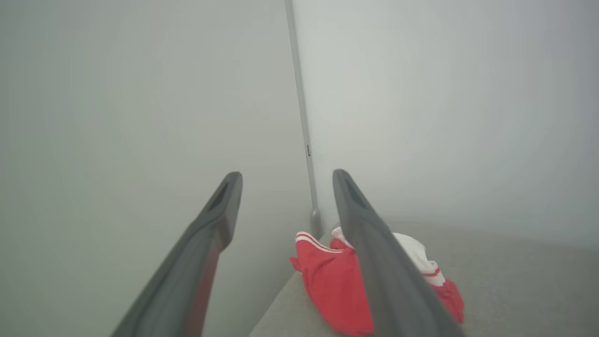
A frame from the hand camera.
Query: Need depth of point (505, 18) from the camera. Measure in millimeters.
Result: 415 mm
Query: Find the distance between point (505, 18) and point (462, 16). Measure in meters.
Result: 0.076 m
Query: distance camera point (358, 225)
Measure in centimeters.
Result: 7.6 cm
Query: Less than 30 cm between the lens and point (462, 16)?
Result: No
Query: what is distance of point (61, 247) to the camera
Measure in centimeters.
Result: 26.7 cm
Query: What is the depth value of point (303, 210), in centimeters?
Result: 73.0 cm
